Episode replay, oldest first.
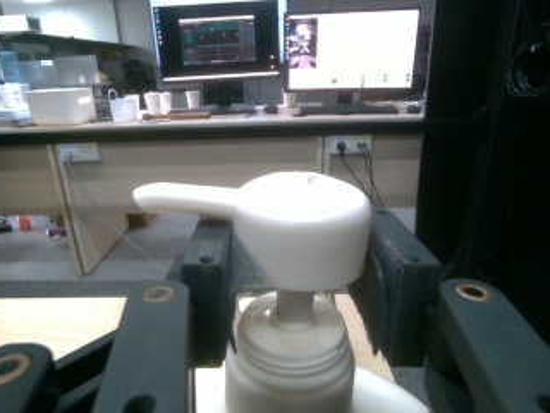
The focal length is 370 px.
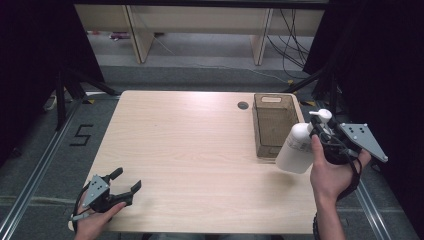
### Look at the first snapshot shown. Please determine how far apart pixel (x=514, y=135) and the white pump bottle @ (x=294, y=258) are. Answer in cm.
127.3 cm

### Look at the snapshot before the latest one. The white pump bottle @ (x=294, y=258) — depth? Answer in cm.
8.0 cm

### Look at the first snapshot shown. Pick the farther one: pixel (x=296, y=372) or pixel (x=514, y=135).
pixel (x=514, y=135)

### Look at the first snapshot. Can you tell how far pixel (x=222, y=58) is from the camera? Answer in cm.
189.0 cm

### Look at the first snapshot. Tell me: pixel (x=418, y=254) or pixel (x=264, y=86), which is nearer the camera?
pixel (x=418, y=254)

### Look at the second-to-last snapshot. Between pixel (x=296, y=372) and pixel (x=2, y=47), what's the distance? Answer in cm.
584.5 cm

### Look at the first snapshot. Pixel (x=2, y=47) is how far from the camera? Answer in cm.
442.2 cm

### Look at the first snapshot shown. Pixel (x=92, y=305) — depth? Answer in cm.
54.7 cm

